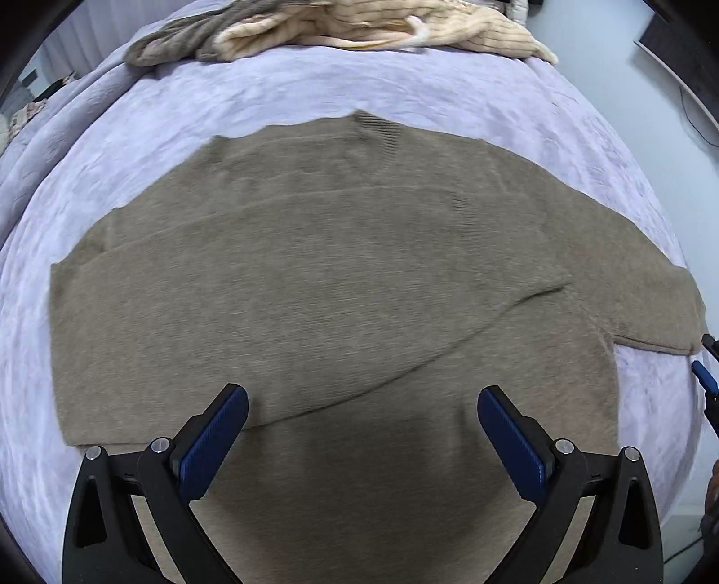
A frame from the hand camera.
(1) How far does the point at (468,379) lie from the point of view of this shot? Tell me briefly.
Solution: Roughly 14.5 cm from the viewpoint.
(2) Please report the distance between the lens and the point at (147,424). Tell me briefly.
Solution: Roughly 12.0 cm.
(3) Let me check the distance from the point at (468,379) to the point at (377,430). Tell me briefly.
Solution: Close to 5.8 cm.
